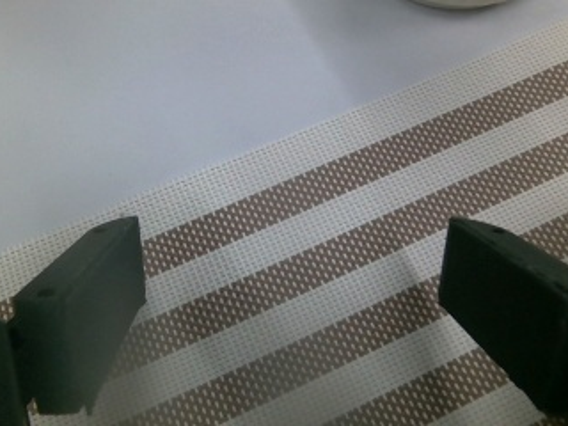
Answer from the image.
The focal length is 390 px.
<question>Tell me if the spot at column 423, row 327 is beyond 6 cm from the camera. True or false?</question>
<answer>true</answer>
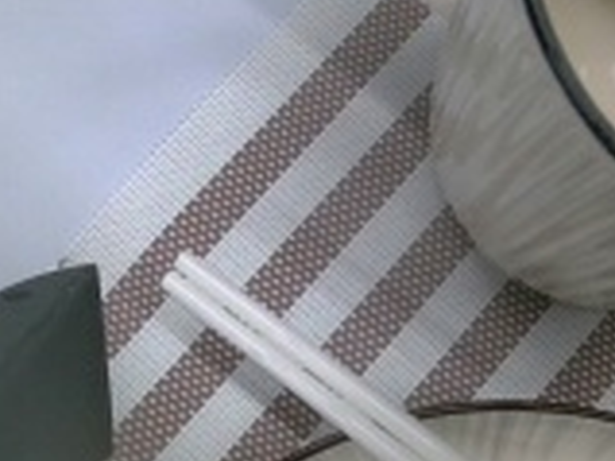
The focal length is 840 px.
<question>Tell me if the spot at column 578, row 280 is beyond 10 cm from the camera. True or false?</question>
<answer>true</answer>
